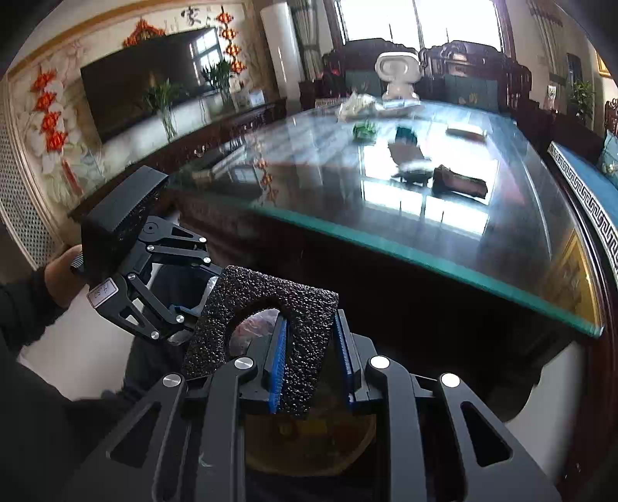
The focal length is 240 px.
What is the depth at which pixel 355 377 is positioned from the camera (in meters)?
0.073

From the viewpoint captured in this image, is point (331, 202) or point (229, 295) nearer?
point (229, 295)

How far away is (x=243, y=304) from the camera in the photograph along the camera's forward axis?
0.117m

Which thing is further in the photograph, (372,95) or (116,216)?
(372,95)

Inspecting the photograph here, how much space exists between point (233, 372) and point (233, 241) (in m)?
0.468

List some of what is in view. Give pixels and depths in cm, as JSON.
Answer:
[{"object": "pale bag", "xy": [355, 104], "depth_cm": 68.6}, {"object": "green crumpled wrapper", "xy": [364, 130], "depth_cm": 48.2}, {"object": "desk", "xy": [425, 255], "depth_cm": 20.8}]

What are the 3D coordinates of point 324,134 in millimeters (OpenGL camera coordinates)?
(46, 338, -582)

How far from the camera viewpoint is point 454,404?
0.054m

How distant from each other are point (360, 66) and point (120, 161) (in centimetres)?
246.5

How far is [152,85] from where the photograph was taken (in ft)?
4.079

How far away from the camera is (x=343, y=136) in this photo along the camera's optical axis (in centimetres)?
54.1

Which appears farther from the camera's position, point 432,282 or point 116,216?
point 432,282

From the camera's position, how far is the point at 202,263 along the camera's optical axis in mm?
223

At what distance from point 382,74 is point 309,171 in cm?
110.0

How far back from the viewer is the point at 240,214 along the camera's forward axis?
1.168 ft

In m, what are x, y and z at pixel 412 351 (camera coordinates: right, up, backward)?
(0.158, -0.140, -0.315)

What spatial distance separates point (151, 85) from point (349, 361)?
2.310 m

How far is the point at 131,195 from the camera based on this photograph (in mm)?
136
